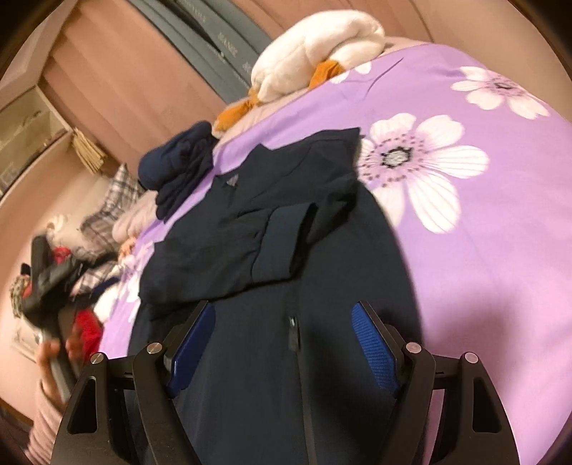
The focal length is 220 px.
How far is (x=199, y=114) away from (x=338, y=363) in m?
1.433

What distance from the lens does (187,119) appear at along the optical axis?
1.129 meters

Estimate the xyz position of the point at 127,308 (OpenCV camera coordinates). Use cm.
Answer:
(-45.9, 18.2, 50.5)

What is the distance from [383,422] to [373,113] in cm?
44.0

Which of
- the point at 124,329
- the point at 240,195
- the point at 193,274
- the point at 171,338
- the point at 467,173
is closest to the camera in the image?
the point at 171,338

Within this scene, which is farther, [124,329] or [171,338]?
[124,329]

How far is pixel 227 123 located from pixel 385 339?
0.918m

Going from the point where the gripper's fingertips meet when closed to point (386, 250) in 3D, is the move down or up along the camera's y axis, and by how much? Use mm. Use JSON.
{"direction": "up", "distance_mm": 33}

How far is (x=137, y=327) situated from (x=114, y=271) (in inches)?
19.08

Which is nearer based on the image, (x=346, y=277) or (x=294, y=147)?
(x=346, y=277)

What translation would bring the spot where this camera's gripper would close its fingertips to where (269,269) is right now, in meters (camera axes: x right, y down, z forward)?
(-0.017, -0.013, 0.094)

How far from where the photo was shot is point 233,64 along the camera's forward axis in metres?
0.888

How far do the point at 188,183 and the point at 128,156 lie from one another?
1.201 meters

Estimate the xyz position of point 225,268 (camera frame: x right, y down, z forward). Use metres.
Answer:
(-0.074, 0.027, 0.264)

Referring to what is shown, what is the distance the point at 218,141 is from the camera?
2.254ft

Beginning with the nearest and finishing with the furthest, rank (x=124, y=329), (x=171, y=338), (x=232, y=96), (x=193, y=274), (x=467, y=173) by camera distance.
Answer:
1. (x=171, y=338)
2. (x=467, y=173)
3. (x=193, y=274)
4. (x=124, y=329)
5. (x=232, y=96)

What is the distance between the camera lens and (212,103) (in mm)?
1060

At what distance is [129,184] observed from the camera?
1.128 metres

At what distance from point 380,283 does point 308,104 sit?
0.488 metres

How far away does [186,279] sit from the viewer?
1.014 feet

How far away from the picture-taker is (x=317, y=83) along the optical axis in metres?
0.470

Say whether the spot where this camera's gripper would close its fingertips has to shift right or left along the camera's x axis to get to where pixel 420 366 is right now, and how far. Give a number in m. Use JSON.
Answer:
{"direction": "right", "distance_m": 0.046}

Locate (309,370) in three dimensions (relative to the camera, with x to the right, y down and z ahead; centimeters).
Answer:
(1.9, 9.6, 15.2)

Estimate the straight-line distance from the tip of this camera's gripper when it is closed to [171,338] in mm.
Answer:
71

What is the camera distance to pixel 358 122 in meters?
0.343

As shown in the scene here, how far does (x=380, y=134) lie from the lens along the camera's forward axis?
0.286 metres

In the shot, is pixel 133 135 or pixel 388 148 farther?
pixel 133 135
